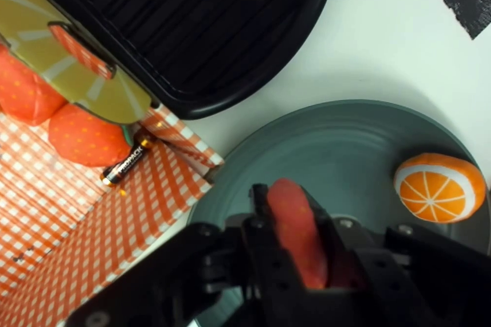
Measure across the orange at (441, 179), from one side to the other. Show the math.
Real size ≈ 5.1 cm
Edge pixels: (431, 221), (447, 155)
Apparent size = √((447 - 431)² + (221 - 155)²) = 68 px
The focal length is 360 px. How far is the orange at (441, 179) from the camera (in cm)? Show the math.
Depth = focal length · real size / apparent size = 360 · 5.1 / 68 = 27.0 cm
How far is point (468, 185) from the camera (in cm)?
25.5
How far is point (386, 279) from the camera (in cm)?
9.0
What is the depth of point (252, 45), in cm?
26.8
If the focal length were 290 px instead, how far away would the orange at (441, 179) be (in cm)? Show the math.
Depth = focal length · real size / apparent size = 290 · 5.1 / 68 = 21.8 cm
